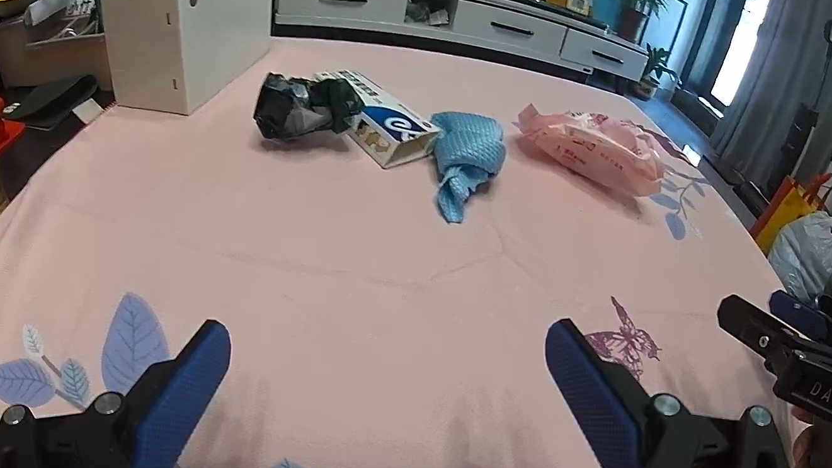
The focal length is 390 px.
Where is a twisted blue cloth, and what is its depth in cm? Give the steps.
Pixel: (467, 157)
Edges: (437, 168), (502, 164)
Apparent size = sqrt((502 - 437)^2 + (168 - 164)^2) = 65 px
Physical size: about 4.5 cm
Distance = focal length * physical size / apparent size = 390 * 4.5 / 65 = 27.0 cm
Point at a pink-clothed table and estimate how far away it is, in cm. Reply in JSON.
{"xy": [339, 262], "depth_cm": 20.6}
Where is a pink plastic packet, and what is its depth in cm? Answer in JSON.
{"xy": [591, 153], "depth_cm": 28.7}
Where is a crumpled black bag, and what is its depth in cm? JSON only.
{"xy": [301, 104], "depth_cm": 25.3}
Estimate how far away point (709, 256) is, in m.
0.260
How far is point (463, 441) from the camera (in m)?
0.141
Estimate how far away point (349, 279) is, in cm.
19.9
